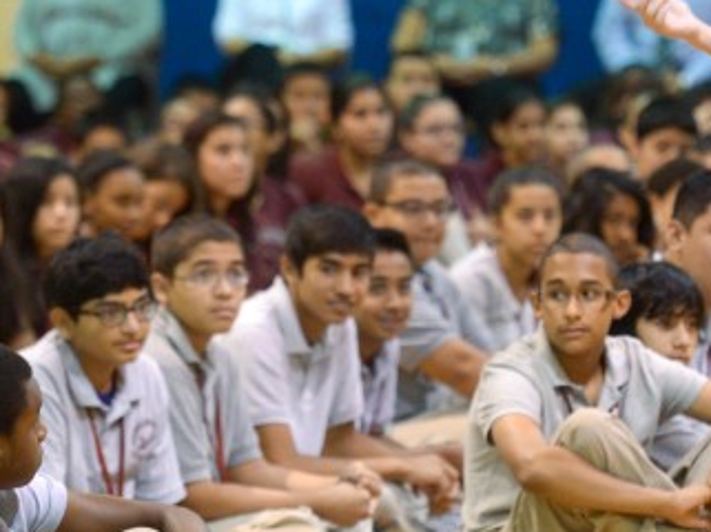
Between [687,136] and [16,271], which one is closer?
[16,271]

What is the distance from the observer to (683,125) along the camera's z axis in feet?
40.2

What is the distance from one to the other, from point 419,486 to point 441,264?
245 centimetres

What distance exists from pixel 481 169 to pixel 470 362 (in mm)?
5123

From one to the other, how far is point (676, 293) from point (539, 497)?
2.94 feet

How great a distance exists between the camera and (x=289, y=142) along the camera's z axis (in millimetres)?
14414

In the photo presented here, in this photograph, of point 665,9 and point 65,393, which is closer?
point 665,9

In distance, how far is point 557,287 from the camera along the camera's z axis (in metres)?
7.74

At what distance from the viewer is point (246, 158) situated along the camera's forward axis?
11.9 metres

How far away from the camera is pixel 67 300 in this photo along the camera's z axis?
24.1 feet

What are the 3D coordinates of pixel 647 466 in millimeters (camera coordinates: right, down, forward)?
(543, 372, 7396)

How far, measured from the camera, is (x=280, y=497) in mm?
8065

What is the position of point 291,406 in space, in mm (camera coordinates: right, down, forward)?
(-140, 307, 8706)

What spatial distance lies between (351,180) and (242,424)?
5.42m

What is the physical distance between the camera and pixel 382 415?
944 cm

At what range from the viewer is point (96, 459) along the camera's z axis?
7.41m

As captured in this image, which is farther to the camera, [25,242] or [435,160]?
[435,160]

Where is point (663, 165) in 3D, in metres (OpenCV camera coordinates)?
(0.84, -0.28, 10.89)

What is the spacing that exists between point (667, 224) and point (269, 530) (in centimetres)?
152

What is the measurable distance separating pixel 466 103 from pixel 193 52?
8.08 ft

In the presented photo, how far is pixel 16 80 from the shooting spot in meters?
17.3

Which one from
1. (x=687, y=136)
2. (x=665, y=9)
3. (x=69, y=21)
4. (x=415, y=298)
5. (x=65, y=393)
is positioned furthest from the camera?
(x=69, y=21)

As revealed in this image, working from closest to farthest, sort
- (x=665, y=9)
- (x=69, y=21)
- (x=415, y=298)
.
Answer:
(x=665, y=9), (x=415, y=298), (x=69, y=21)
